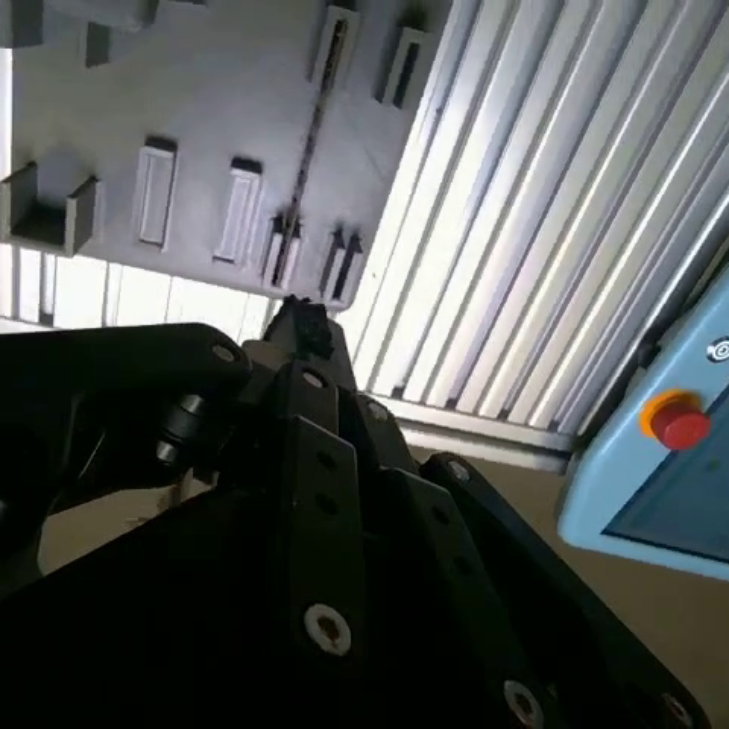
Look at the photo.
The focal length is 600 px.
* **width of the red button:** 2.9 centimeters
